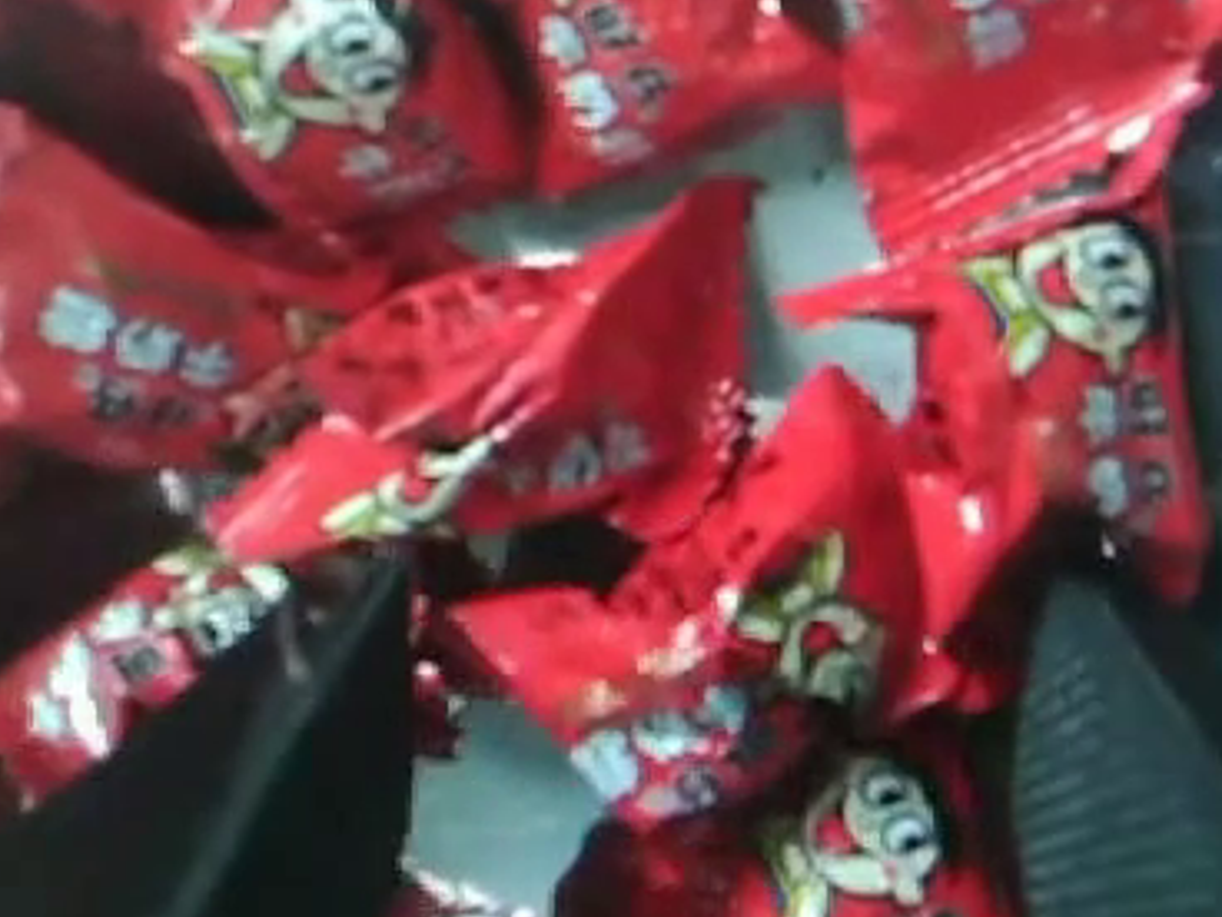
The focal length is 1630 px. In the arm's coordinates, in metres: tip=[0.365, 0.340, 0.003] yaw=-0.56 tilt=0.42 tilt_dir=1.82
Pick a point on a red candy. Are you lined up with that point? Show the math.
Red candy: pixel (1014, 21)
Where the gripper would land: (725, 667)
Error right in the image ~ 0.019 m
Error up in the image ~ 0.047 m
Image right, in the arm's axes = (cos(yaw), sin(yaw)) = (cos(-0.56), sin(-0.56)) = (0.847, -0.531)
Image up, in the arm's axes = (-sin(yaw), cos(yaw)) = (0.531, 0.847)
Move = error right * image right + error up * image up = 0.019 * (0.847, -0.531) + 0.047 * (0.531, 0.847) = (0.041, 0.030) m
Goal = tip + move = (0.365, 0.340) + (0.041, 0.030) = (0.406, 0.370) m
Length of the move = sqrt(0.041**2 + 0.030**2) = 0.051 m
Lined up (within 0.02 m)? 0.051 >= 0.02, so no
